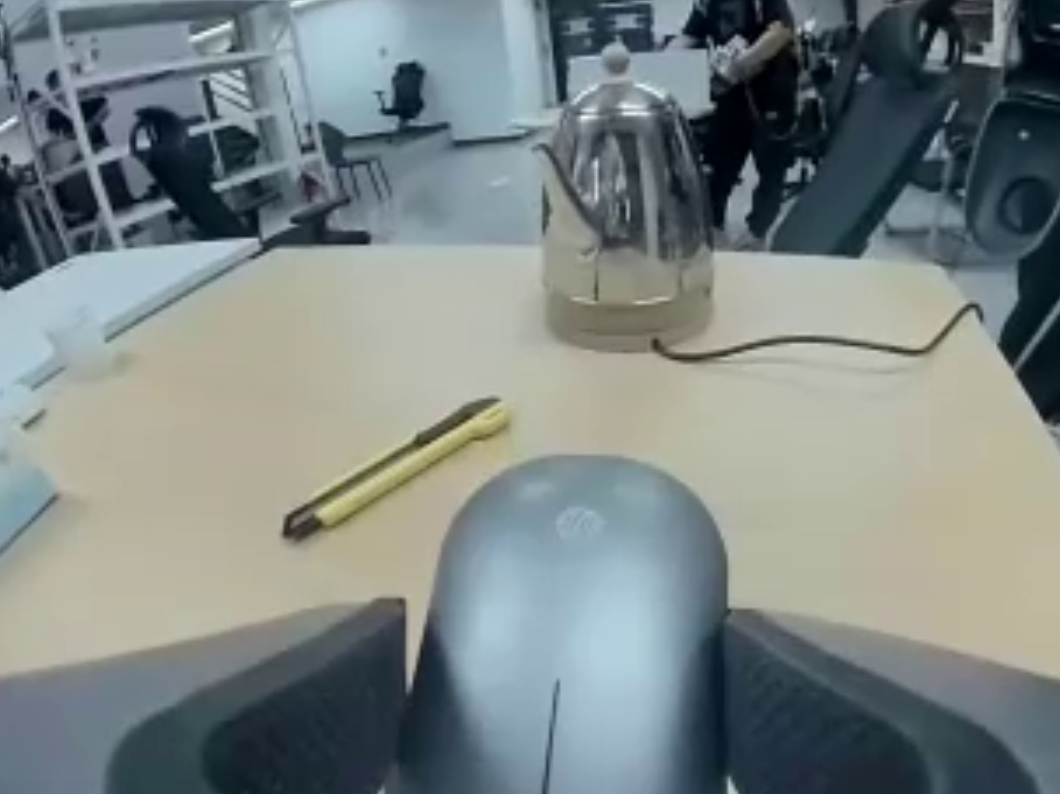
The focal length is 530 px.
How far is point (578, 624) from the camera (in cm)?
8.7
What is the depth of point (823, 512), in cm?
27.0
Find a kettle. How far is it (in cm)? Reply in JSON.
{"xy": [624, 187], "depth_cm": 39.8}
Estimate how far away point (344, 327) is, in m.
0.543
